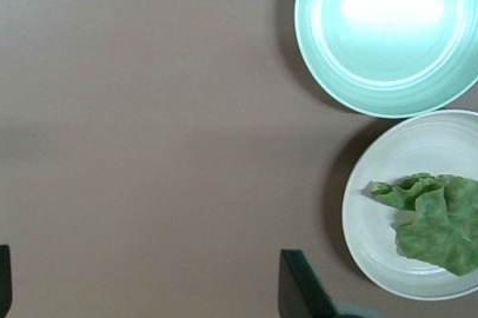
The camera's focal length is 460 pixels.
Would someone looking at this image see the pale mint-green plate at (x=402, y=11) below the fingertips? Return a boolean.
false
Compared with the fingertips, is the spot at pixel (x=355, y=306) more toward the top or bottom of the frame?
bottom
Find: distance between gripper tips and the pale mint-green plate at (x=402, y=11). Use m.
0.381
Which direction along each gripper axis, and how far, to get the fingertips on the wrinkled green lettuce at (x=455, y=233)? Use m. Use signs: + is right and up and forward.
[0.295, -0.101, 0.288]
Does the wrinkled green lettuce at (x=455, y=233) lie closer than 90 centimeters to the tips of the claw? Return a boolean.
true
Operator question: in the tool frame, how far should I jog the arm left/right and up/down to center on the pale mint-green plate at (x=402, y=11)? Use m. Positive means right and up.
[0.227, 0.121]
